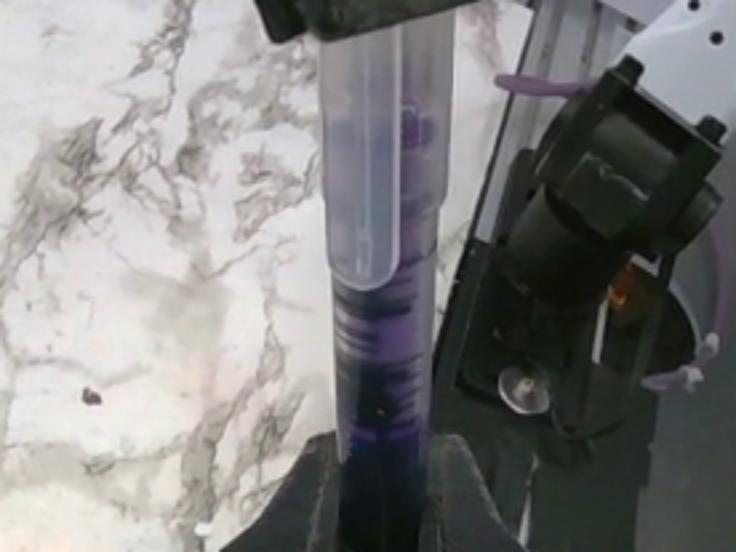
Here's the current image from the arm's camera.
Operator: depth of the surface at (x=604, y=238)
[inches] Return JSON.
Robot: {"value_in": 20.8}
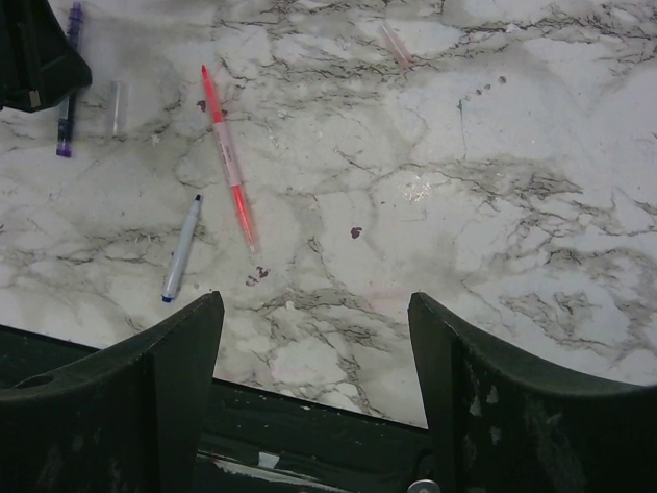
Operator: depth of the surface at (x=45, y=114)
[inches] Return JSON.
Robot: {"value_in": 12.6}
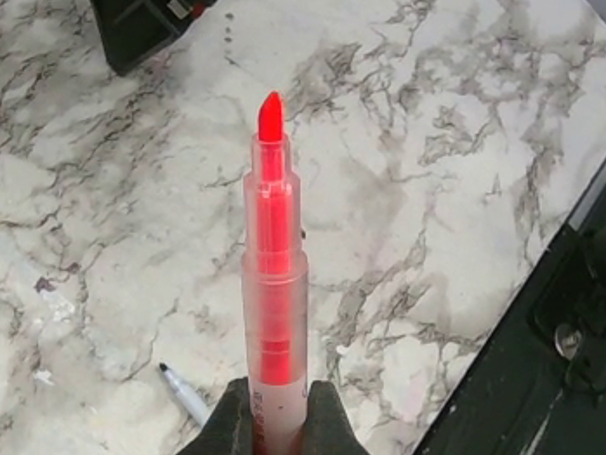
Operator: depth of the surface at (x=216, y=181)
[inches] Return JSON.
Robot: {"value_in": 16.1}
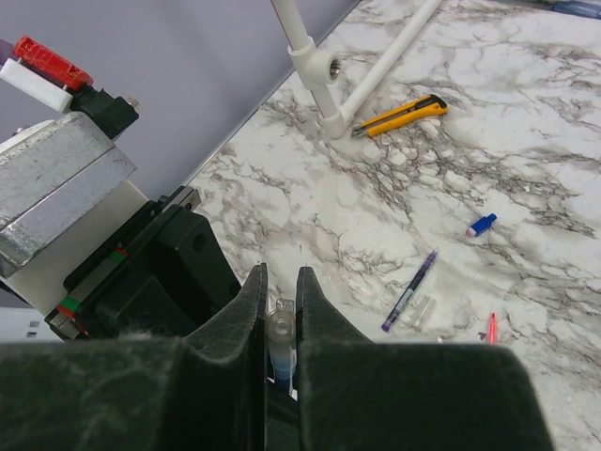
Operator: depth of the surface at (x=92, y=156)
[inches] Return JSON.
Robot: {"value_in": 4.0}
